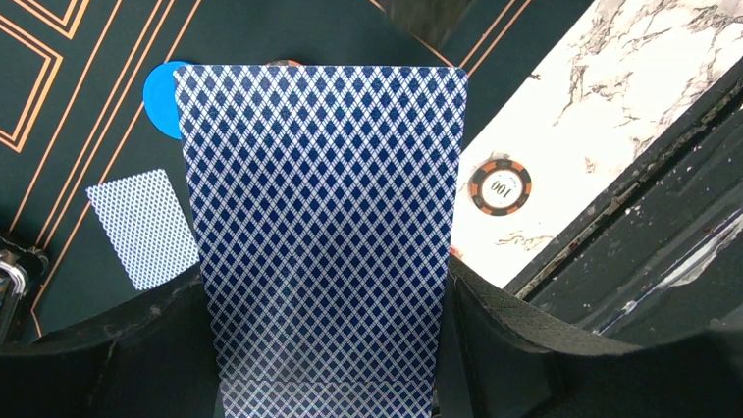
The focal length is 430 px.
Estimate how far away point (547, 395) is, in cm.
5.9
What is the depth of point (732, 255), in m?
0.30
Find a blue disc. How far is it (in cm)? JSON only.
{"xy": [160, 89], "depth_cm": 27.0}
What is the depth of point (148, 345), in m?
0.08
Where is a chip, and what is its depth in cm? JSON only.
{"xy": [501, 180], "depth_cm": 28.1}
